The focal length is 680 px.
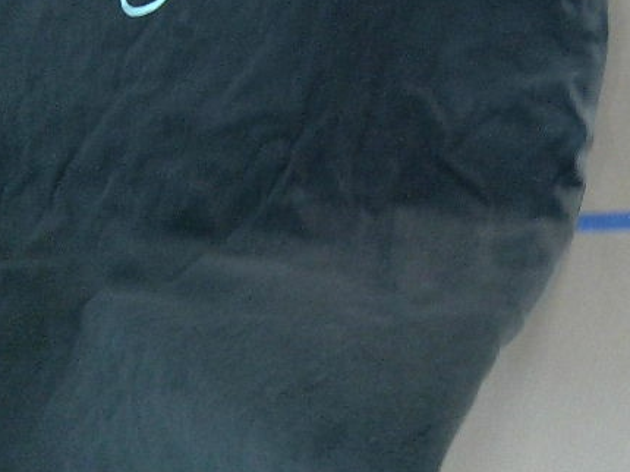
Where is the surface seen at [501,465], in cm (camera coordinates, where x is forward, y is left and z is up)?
(40.4, -11.1, -13.6)

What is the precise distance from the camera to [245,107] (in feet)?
1.389

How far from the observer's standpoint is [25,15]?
0.485 metres

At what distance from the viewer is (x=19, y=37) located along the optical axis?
48.8cm

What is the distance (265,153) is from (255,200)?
1.20 inches

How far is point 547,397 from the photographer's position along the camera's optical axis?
0.387 meters

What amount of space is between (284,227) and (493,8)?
0.178m

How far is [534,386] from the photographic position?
389 mm

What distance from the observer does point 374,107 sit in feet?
1.301

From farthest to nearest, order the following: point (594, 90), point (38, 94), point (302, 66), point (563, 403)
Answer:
point (38, 94)
point (302, 66)
point (563, 403)
point (594, 90)

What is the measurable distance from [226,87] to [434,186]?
0.147 metres

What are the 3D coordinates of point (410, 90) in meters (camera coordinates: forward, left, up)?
(0.387, -0.056, 0.085)

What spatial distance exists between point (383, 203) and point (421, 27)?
105 mm

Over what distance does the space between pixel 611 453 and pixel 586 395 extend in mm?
35

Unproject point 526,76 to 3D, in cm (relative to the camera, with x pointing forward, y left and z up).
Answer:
(36.2, -11.7, 8.8)

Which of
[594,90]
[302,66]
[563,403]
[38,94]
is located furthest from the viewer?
[38,94]

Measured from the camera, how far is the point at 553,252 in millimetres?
366

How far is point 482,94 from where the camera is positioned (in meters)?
0.372

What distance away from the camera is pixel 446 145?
0.382 metres

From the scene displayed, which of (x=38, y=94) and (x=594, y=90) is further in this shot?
(x=38, y=94)

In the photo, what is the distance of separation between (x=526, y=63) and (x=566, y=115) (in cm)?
3.6

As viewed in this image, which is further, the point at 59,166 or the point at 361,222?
the point at 59,166

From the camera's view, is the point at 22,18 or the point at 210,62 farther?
the point at 22,18
